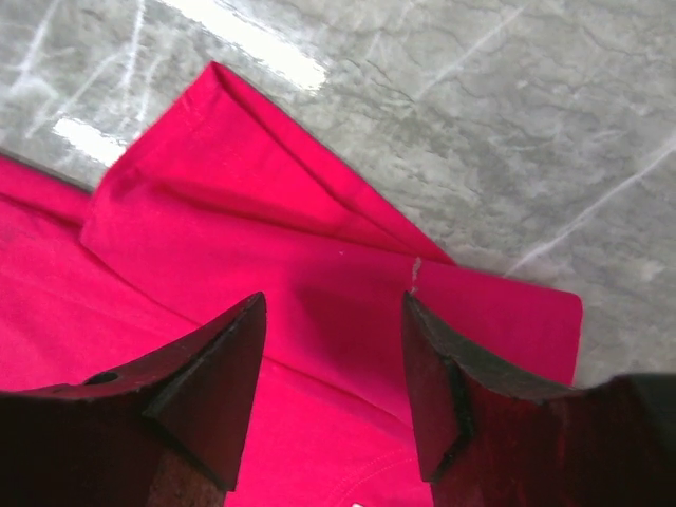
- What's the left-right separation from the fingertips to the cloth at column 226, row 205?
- left: 4.5 cm
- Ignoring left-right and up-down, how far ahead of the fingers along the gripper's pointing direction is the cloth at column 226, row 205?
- about 4.4 cm
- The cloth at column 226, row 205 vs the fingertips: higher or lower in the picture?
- higher
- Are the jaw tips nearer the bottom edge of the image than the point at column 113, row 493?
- no
